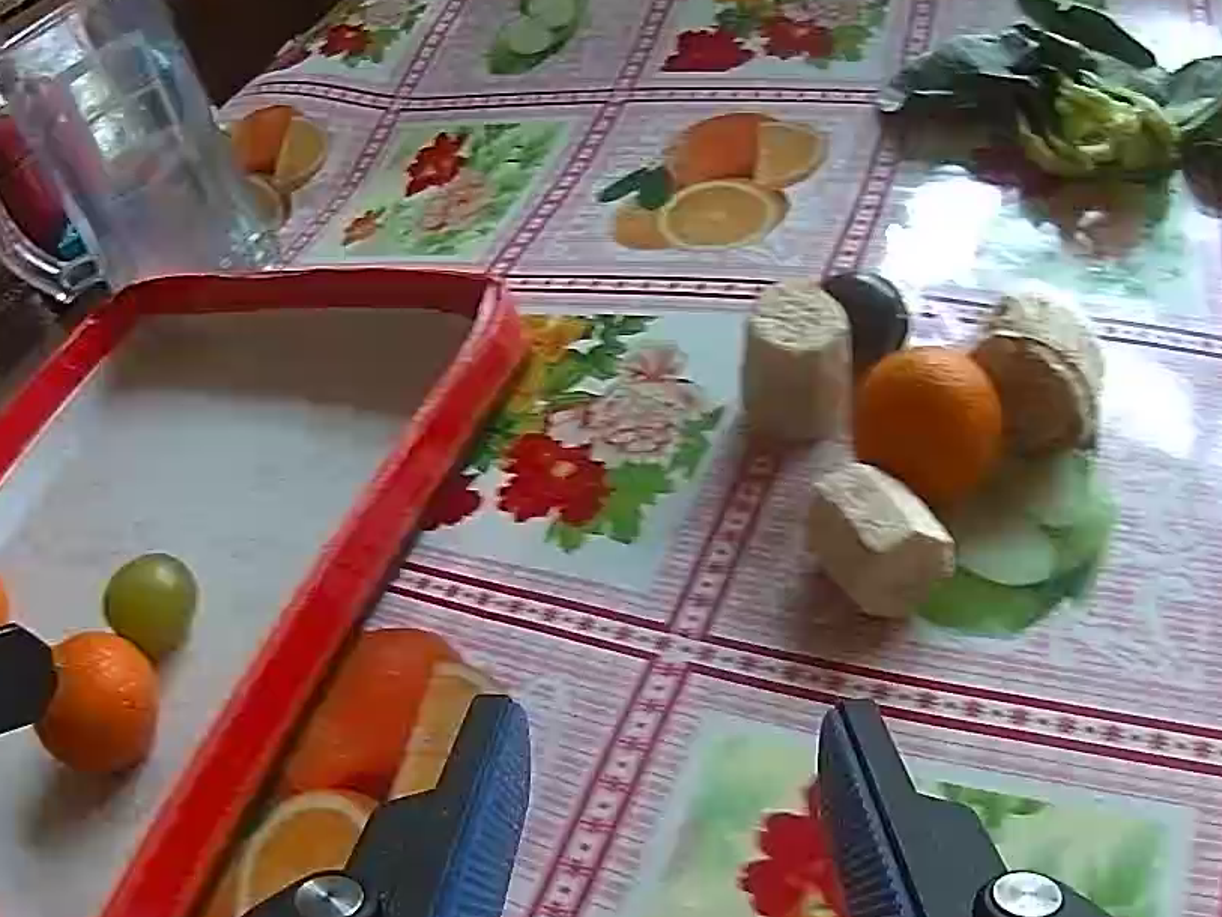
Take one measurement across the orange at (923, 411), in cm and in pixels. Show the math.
True span ≈ 3.4 cm
Opposite edges: (866, 373), (995, 461)
Apparent span = √((995 − 866)² + (461 − 373)²) = 156 px
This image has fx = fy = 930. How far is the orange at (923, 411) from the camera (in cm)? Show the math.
Depth = focal length × true span ÷ apparent span = 930 × 3.4 ÷ 156 = 20.3 cm
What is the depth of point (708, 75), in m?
0.37
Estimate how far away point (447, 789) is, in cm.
9.8
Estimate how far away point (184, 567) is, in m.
0.23
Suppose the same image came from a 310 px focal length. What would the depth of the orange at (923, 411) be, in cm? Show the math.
Depth = focal length × true span ÷ apparent span = 310 × 3.4 ÷ 156 = 6.8 cm
